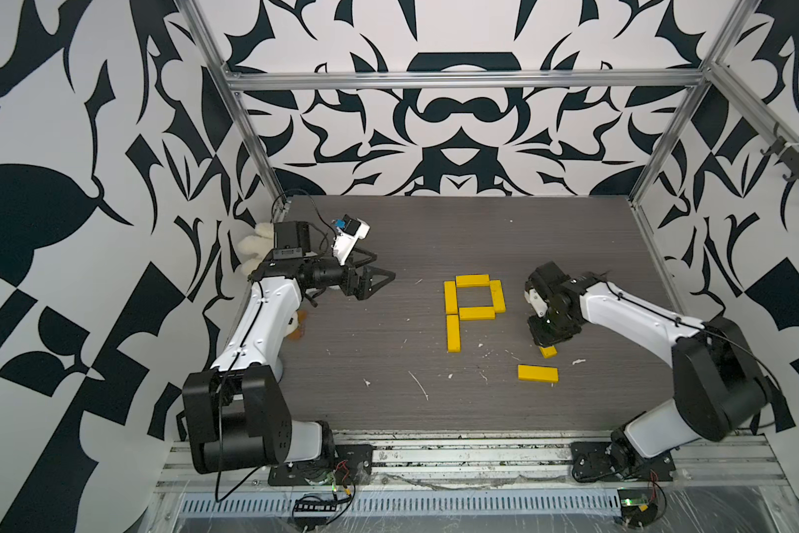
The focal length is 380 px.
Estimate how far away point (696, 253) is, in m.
1.001
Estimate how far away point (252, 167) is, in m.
1.129
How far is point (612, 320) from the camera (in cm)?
58.7
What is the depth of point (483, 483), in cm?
74.1
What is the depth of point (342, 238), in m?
0.715
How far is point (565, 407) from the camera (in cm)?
83.1
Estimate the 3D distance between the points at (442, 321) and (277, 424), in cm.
54.8
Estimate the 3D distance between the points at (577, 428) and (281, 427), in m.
0.622
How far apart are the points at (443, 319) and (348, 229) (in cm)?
38.0
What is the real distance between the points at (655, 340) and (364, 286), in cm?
48.3
